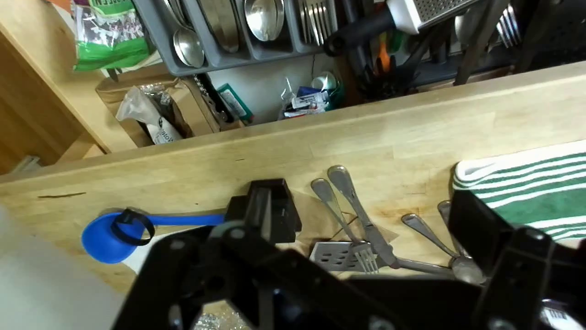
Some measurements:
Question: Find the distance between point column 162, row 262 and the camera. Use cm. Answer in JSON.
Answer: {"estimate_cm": 9.9}

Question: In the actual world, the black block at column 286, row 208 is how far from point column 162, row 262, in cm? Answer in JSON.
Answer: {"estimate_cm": 33.6}

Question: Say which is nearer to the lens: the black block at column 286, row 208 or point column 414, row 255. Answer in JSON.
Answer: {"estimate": "black block at column 286, row 208"}

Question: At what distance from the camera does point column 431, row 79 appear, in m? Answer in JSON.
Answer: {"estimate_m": 0.463}

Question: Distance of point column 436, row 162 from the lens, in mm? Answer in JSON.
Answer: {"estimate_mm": 391}

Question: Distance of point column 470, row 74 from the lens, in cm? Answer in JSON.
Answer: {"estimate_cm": 44.7}

